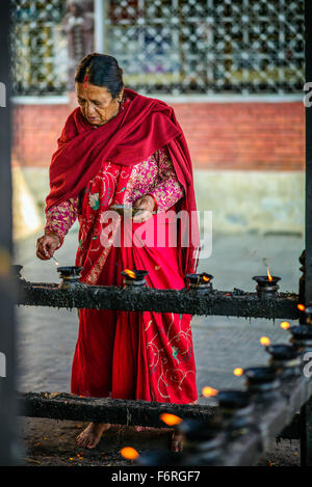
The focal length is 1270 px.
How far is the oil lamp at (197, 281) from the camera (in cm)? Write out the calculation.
Edges: (185, 280), (212, 280)
Real size ≈ 10.7 cm
Size in pixels = 212 - 185 = 27 px
Distance from the camera = focal length × real size / size in pixels = 1270 × 10.7 / 27 = 503.3 cm
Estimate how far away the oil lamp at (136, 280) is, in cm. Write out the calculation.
Edges: (121, 273), (147, 273)
Real size ≈ 10.6 cm
Size in pixels = 147 - 121 = 26 px
Distance from the camera = focal length × real size / size in pixels = 1270 × 10.6 / 26 = 517.8 cm
